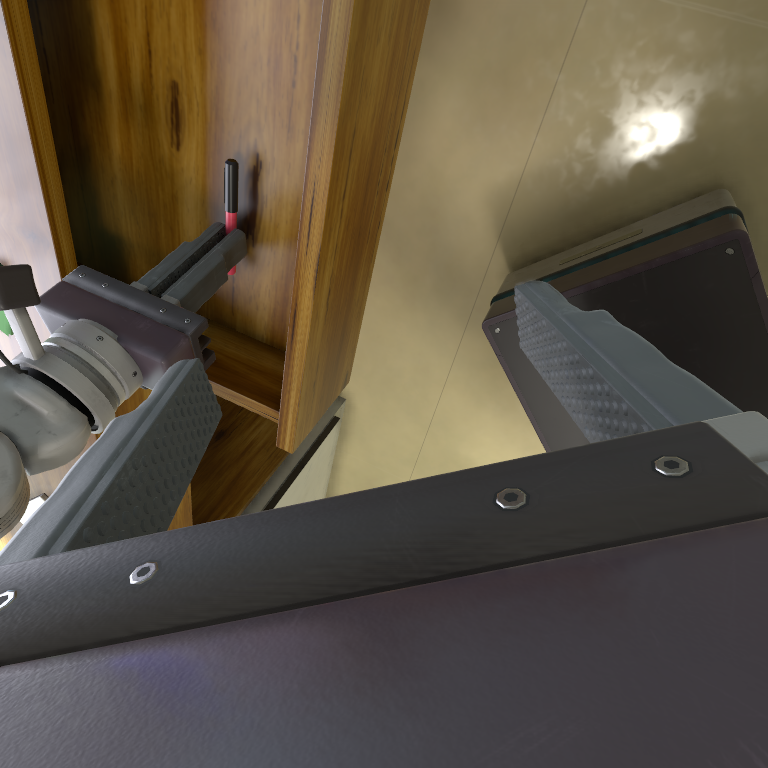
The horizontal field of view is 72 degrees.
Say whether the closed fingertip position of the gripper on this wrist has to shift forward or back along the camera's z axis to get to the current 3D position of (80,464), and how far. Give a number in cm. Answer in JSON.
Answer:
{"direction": "back", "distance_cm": 5.7}

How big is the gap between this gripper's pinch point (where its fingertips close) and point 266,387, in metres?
0.323

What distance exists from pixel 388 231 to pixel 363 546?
44.19 inches

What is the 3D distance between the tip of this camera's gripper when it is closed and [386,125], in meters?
0.254

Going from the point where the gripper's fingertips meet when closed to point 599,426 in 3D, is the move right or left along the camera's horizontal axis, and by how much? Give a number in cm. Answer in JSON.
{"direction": "right", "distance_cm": 5.7}

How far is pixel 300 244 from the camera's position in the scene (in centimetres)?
35.4

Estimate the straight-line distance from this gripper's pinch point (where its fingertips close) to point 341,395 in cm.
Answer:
127.5

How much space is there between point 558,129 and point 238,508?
0.950 metres

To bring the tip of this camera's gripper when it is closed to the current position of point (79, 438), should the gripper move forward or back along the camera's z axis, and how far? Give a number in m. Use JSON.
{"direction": "forward", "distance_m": 0.146}

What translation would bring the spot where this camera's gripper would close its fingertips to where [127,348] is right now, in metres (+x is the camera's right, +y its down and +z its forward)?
(-0.165, -0.013, 0.166)

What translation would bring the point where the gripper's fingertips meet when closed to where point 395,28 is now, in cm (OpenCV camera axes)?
(1.5, -20.7, 13.6)

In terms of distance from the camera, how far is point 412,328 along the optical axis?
1.245 meters

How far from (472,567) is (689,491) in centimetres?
2.8

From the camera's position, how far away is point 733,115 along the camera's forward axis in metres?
0.809

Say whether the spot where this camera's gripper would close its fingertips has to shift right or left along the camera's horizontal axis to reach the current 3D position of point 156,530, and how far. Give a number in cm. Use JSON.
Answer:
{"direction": "left", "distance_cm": 5.0}

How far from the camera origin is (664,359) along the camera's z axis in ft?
0.368

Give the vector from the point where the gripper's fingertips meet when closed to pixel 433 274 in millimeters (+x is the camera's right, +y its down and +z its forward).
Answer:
(116, -229, 963)

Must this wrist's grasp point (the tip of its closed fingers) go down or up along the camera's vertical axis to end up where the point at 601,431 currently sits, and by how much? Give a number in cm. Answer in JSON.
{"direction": "down", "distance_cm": 2.2}

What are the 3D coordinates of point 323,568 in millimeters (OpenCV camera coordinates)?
(-7, 23, 65)

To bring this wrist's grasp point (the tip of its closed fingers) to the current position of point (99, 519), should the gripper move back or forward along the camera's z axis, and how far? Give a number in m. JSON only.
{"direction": "back", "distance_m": 0.074}
